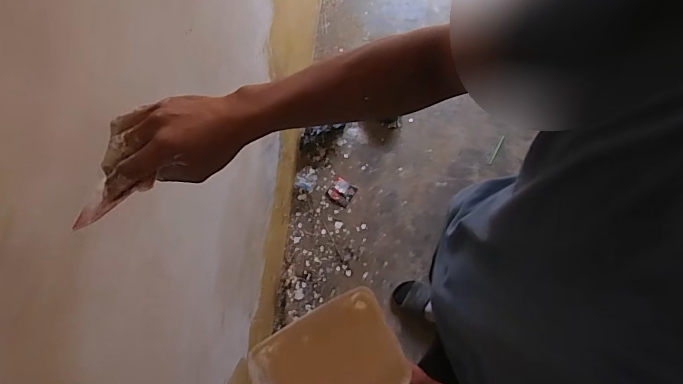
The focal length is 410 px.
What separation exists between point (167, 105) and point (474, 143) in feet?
4.258

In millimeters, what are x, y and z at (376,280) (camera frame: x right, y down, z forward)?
(117, 298, 1386)

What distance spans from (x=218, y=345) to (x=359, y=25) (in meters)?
1.296

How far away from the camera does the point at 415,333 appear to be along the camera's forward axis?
130.0 centimetres

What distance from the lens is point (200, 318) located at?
2.874ft

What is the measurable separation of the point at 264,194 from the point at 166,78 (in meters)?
0.534

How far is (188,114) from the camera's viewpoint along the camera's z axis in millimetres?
380

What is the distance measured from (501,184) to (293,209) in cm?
100.6

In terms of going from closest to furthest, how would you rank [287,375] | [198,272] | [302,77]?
[302,77] < [287,375] < [198,272]

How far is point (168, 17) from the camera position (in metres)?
0.636

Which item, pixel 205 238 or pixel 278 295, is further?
pixel 278 295

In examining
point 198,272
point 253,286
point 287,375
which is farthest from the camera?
point 253,286

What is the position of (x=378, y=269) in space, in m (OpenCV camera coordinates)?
(0.126, 0.262, 1.399)

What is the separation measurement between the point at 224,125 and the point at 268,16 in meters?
0.780

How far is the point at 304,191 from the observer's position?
1487mm

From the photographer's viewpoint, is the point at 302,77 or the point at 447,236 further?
the point at 447,236

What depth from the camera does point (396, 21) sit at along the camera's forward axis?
1.645 metres

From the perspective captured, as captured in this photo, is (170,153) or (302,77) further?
(302,77)

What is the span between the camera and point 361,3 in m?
1.708

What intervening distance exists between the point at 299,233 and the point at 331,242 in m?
0.118

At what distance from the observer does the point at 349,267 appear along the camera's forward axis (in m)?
1.410

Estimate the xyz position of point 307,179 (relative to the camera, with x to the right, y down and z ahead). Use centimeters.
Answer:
(-12.3, -4.6, 148.1)

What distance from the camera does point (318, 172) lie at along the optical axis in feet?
4.888
